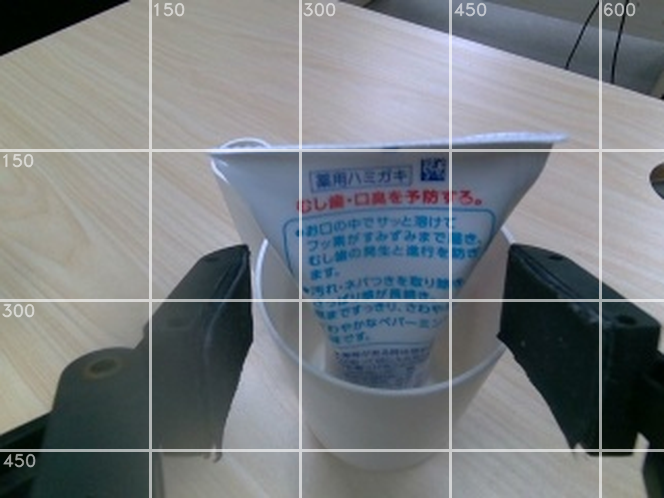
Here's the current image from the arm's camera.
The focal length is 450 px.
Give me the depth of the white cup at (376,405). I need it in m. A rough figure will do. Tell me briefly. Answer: It's about 0.11 m away.
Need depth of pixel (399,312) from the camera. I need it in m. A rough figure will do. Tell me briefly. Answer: Close to 0.10 m.
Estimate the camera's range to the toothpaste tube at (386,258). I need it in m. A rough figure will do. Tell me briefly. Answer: I'd estimate 0.09 m.
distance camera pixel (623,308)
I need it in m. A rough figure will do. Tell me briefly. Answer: 0.07 m, roughly.
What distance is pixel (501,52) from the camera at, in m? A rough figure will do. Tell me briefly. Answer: It's 0.38 m away.
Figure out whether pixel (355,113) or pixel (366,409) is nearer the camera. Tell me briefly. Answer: Looks like pixel (366,409).
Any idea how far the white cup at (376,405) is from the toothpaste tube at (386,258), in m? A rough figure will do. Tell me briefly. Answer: roughly 0.04 m
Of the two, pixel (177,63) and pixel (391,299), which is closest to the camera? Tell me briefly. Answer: Pixel (391,299), I think.
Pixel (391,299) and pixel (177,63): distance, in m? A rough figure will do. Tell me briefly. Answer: My estimate is 0.39 m.
